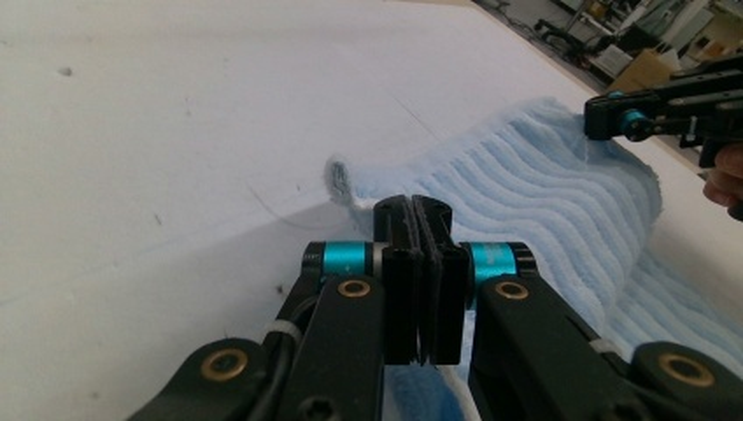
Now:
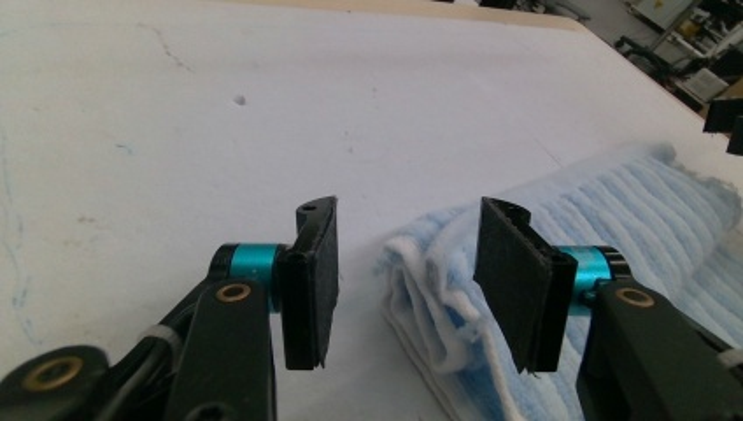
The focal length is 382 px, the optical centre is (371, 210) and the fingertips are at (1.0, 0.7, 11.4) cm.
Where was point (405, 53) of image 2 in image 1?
[266, 27]
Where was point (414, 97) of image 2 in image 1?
[269, 65]
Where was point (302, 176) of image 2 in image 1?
[129, 138]
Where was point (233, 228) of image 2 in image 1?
[42, 187]
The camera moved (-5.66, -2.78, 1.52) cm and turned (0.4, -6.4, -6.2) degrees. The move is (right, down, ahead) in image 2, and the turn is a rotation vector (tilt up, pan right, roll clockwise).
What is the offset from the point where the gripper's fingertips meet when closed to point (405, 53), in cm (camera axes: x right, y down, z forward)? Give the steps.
Same point in image 1: (266, 27)
Lens distortion: small
With the camera's turn undone = (266, 27) rotated by (-0.4, 6.4, 6.2) degrees = (330, 26)
Parallax in x = 330 - 405 = -75 px
Pixels from centre = 330 - 371 = -41 px
Depth = (focal length * move right - pixels from centre * move ahead) / parallax = (382 * (-5.66) - (-41) * 1.52) / (-75) = (-2162.12 - (-62.32)) / (-75) = -2099.8 / (-75) = 28.0 cm
Right of the camera = (x - centre x) * depth / focal length = (405 - 371) * 28.0 / 382 = 2.5 cm
Down from the camera = (y - centre y) * depth / focal length = (53 - 210) * 28.0 / 382 = -11.5 cm
Offset = (right, down, depth) - fingertips = (2.5, -11.5, 28.0) - (1.0, 0.7, 11.4) = (1.5, -12.2, 16.6) cm
Between the fingers? no
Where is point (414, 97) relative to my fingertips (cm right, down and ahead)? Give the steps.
Same point in image 1: (269, 65)
Lens distortion: small
With the camera's turn undone = (269, 65) rotated by (-0.4, 6.4, 6.2) degrees = (329, 63)
Parallax in x = 329 - 414 = -85 px
Pixels from centre = 329 - 371 = -42 px
Depth = (focal length * move right - pixels from centre * move ahead) / parallax = (382 * (-5.66) - (-42) * 1.52) / (-85) = (-2162.12 - (-63.84)) / (-85) = -2098.28 / (-85) = 24.7 cm
Right of the camera = (x - centre x) * depth / focal length = (414 - 371) * 24.7 / 382 = 2.8 cm
Down from the camera = (y - centre y) * depth / focal length = (97 - 210) * 24.7 / 382 = -7.3 cm
Offset = (right, down, depth) - fingertips = (2.8, -7.3, 24.7) - (1.0, 0.7, 11.4) = (1.8, -8.0, 13.3) cm
Between the fingers? no
